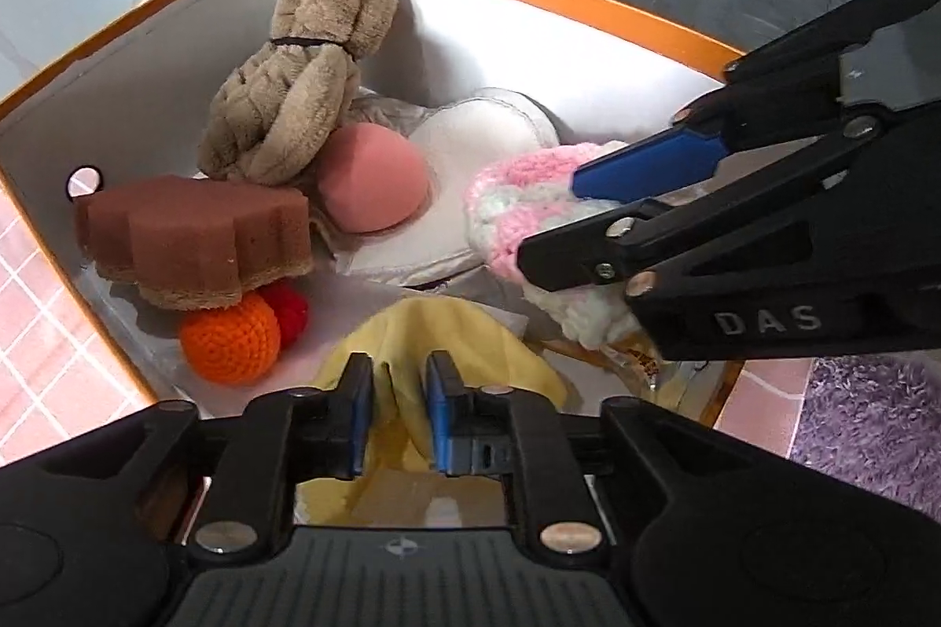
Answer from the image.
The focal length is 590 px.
Operator: Would the gripper, opening to 72 millimeters, be wide enough for the pink ball seen at (369, 175)?
Robot: Yes
Operator: The beige twisted plush seen at (277, 108) is the goal; which way does the yellow cloth seen at (399, 339) move relative to the camera: farther or closer?
Robot: farther
Operator: Does the beige twisted plush seen at (277, 108) need to move down or up in the image so that it reaches the yellow cloth seen at (399, 339)?
Robot: down
